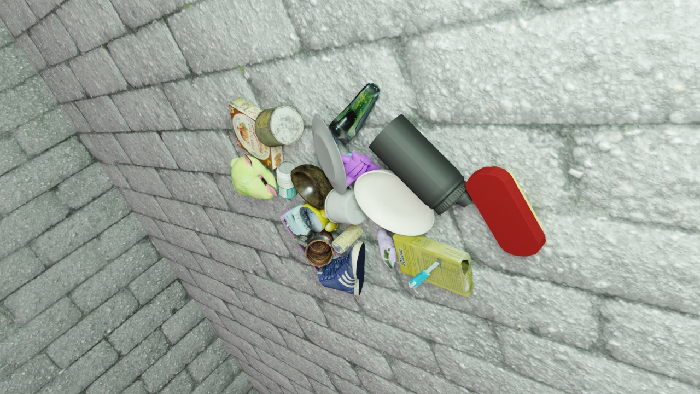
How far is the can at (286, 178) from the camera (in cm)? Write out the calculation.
Edges: (285, 161), (287, 199)
Physical size parallel to the image plane ≈ 9.9 cm
Apparent size = √((287 - 285)² + (199 - 161)²) = 38 px
Focal length ≈ 500 px
Depth = focal length · physical size / apparent size = 500 · 9.9 / 38 = 130.3 cm
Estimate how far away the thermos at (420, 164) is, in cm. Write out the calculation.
Edges: (384, 127), (464, 207)
Physical size parallel to the image plane ≈ 20.4 cm
Apparent size = √((464 - 384)² + (207 - 127)²) = 113 px
Depth = focal length · physical size / apparent size = 500 · 20.4 / 113 = 90.3 cm
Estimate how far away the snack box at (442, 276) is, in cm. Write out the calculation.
Edges: (395, 246), (472, 276)
Physical size parallel to the image plane ≈ 18.2 cm
Apparent size = √((472 - 395)² + (276 - 246)²) = 83 px
Depth = focal length · physical size / apparent size = 500 · 18.2 / 83 = 109.6 cm
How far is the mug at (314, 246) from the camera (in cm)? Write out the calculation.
Edges: (295, 239), (333, 239)
Physical size parallel to the image plane ≈ 10.1 cm
Apparent size = 333 - 295 = 38 px
Depth = focal length · physical size / apparent size = 500 · 10.1 / 38 = 132.9 cm
